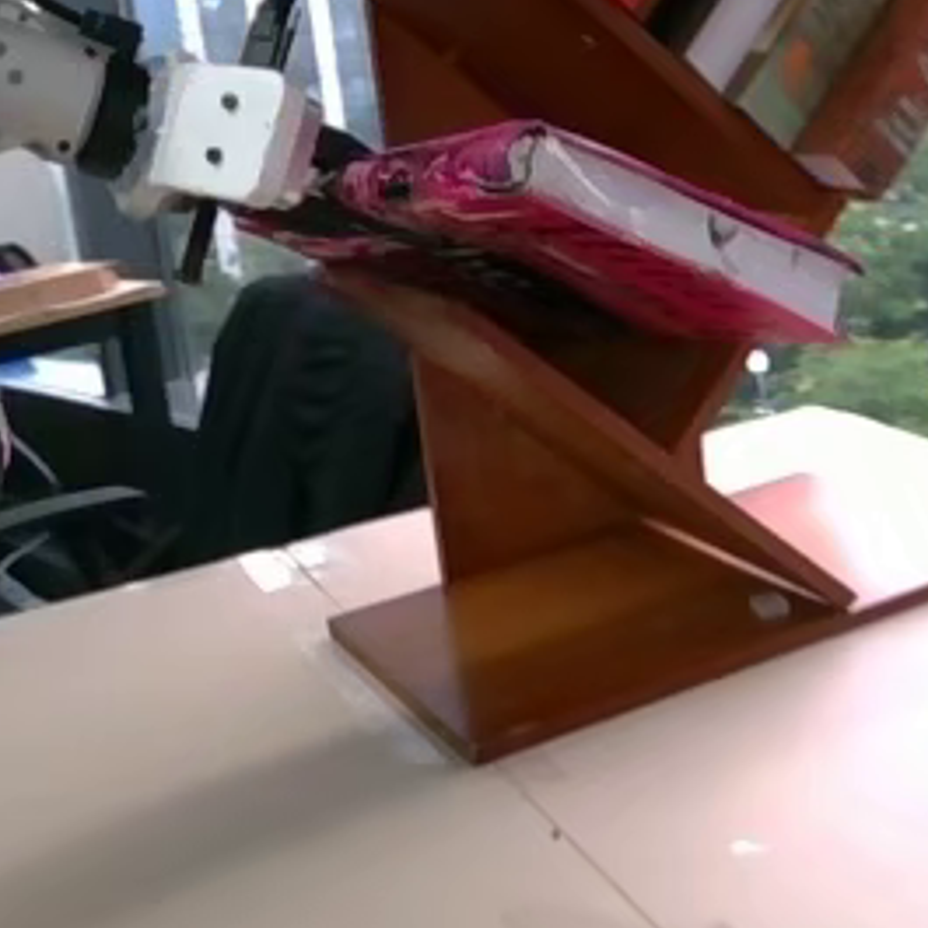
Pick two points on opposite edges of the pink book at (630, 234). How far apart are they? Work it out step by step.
Real size: about 18.0 cm
Endpoints: (339, 172), (846, 281)
Apparent size = sqrt((846 - 339)^2 + (281 - 172)^2) = 519 px
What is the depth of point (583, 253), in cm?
45.8
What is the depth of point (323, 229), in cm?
50.4
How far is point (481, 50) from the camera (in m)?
0.56
